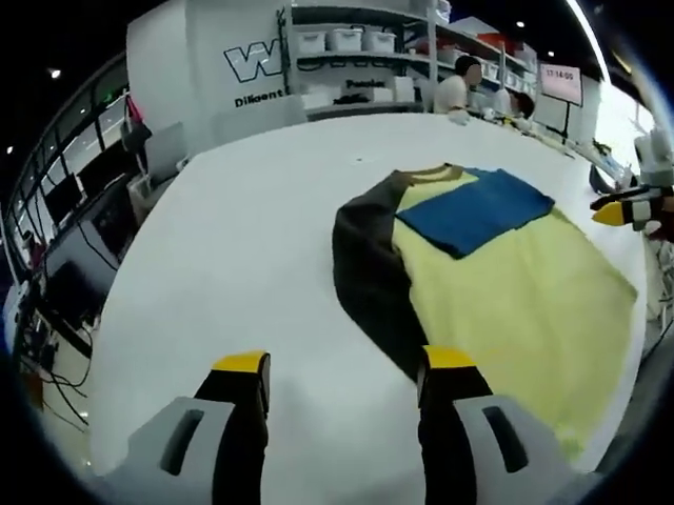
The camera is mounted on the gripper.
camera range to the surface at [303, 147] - 52.0 centimeters
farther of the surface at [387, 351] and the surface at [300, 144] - the surface at [300, 144]
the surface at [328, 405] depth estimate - 11.9 centimeters
